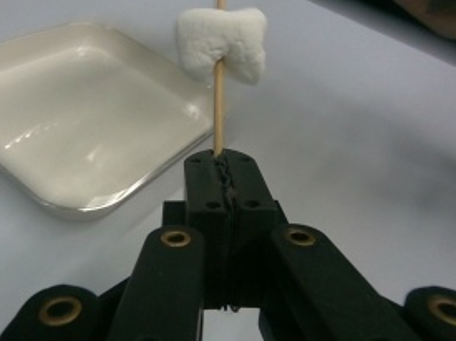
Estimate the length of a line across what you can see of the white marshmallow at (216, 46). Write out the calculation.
Real size ≈ 2.8 cm
Opposite edges: (178, 46), (262, 46)
Size in pixels = 262 - 178 = 84 px
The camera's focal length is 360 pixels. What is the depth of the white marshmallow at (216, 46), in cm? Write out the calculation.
Distance from the camera = focal length * real size / size in pixels = 360 * 2.8 / 84 = 12.0 cm
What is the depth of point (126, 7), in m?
0.361
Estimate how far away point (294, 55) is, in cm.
36.6
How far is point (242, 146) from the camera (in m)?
0.252
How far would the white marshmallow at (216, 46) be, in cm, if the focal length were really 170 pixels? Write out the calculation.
Distance from the camera = focal length * real size / size in pixels = 170 * 2.8 / 84 = 5.7 cm
